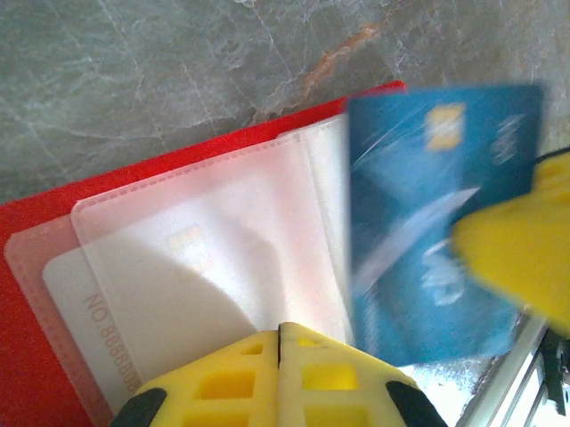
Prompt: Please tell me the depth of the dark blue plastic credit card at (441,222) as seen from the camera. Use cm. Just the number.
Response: 10.4

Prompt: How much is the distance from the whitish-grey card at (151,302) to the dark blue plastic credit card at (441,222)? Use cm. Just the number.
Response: 8.3

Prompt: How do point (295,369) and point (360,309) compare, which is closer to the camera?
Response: point (295,369)

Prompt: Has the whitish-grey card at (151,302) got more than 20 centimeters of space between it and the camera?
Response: No.

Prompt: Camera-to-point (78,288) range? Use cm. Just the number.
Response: 6.4

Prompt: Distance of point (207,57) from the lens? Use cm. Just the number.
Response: 9.0

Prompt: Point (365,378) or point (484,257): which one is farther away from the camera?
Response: point (484,257)

